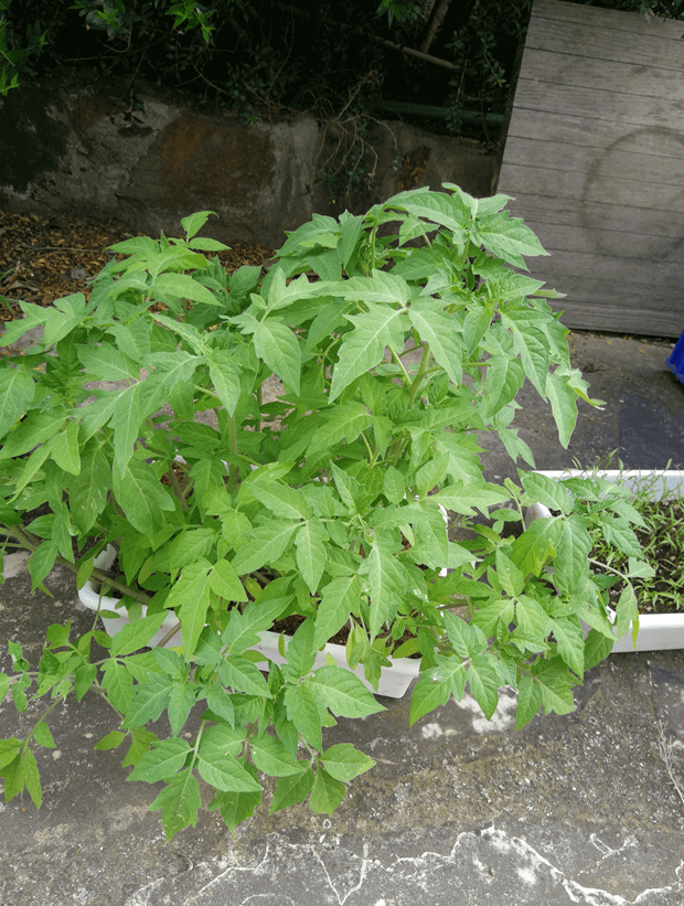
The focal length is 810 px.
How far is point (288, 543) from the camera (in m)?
0.754
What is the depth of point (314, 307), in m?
0.804
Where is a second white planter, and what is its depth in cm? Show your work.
Position in the image: (267, 640)
Endpoints: (78, 594), (413, 680)
Apparent span = √((413 − 78)² + (680 − 594)²) = 346 px
True span ≈ 44.0 cm
Distance = focal length × true span / apparent span = 810 × 44.0 / 346 = 103.0 cm
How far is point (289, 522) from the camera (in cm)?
75.9
